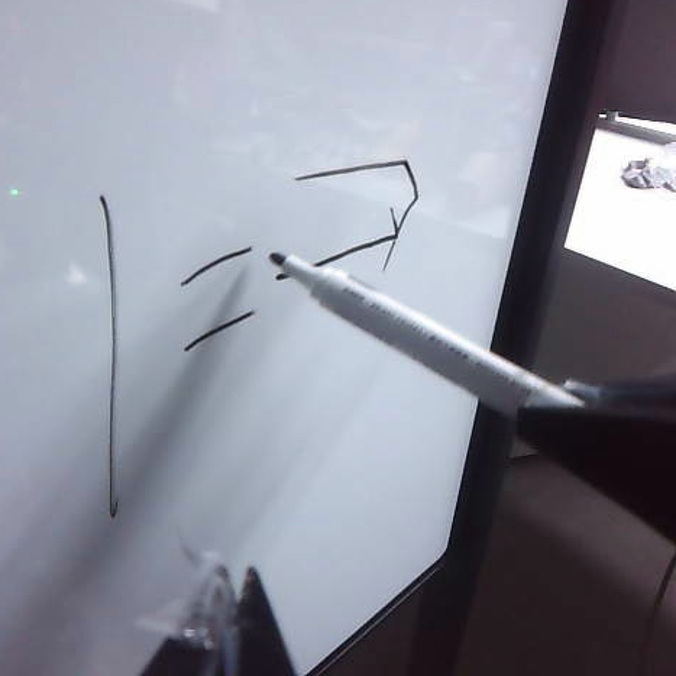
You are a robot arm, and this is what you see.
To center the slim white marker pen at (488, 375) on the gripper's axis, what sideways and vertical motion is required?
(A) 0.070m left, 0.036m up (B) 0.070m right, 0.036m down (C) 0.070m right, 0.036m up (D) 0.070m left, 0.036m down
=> (B) 0.070m right, 0.036m down
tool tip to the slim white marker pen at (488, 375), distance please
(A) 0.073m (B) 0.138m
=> (B) 0.138m
